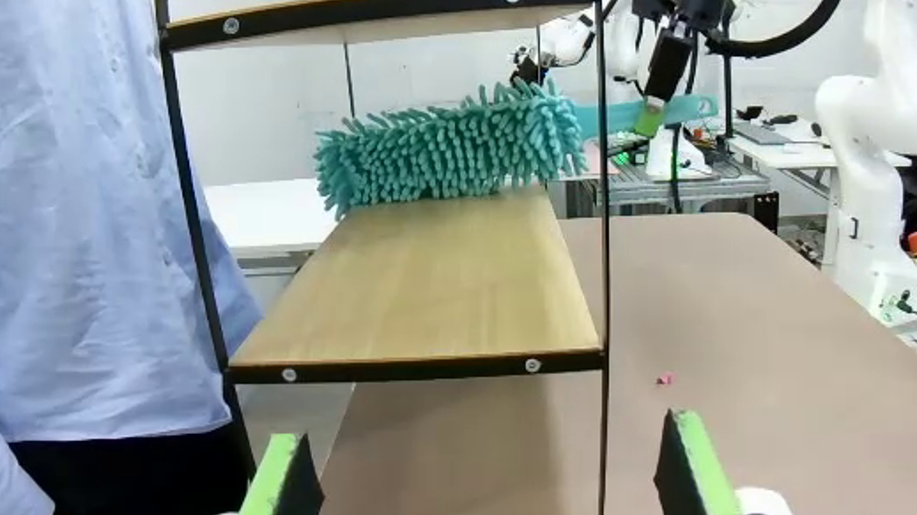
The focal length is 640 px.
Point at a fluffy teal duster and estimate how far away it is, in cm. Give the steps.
Pixel: (446, 146)
Edges: (317, 177), (578, 121)
Apparent size = sqrt((578 - 317)^2 + (177 - 121)^2) = 267 px
True size ≈ 27.9 cm
Depth = focal length * true size / apparent size = 640 * 27.9 / 267 = 66.9 cm
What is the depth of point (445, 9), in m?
0.269
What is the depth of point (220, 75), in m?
2.470
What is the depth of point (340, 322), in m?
0.374
